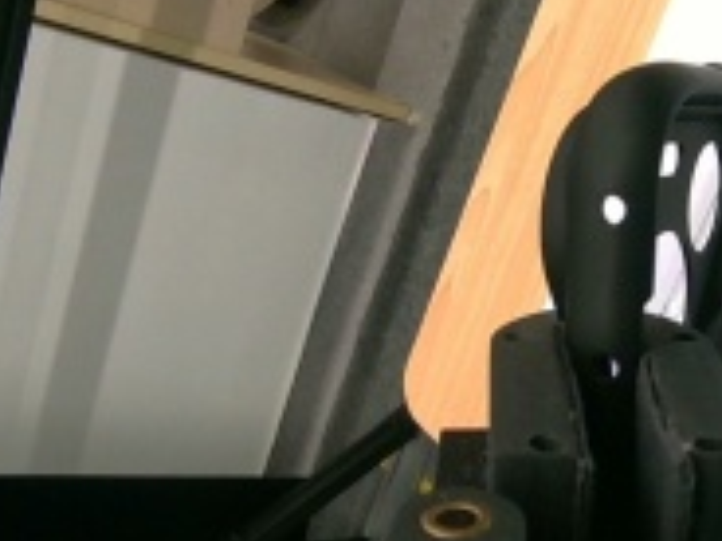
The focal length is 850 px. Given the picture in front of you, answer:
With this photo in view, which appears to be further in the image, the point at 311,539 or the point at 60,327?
the point at 311,539

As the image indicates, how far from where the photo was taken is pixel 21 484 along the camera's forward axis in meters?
1.167

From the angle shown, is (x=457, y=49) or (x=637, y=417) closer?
(x=637, y=417)

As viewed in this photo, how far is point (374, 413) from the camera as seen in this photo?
155.1 cm

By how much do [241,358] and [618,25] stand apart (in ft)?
4.109

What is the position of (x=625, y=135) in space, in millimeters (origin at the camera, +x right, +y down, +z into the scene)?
(29, -15, 91)

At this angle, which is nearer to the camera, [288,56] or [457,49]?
[457,49]

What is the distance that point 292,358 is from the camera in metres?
1.610

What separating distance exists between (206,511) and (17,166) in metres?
0.556

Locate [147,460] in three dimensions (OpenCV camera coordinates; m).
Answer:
(-0.365, 0.334, 1.546)

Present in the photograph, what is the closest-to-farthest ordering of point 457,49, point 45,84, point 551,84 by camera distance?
point 551,84 < point 45,84 < point 457,49

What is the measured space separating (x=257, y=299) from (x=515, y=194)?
44.63 inches

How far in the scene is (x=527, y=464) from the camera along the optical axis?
0.251 feet

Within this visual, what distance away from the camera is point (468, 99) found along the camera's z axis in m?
1.431

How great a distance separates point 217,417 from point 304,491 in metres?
0.301

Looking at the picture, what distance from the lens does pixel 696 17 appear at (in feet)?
1.036

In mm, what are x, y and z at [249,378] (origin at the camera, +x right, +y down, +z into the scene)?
(-195, 197, 1583)

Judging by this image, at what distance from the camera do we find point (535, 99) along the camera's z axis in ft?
1.348

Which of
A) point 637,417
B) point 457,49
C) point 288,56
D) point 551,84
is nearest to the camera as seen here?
point 637,417

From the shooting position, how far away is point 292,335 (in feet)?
5.206

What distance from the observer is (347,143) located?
4.861 ft

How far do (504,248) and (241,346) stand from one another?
116.9 cm

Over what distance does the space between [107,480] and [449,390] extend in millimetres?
910
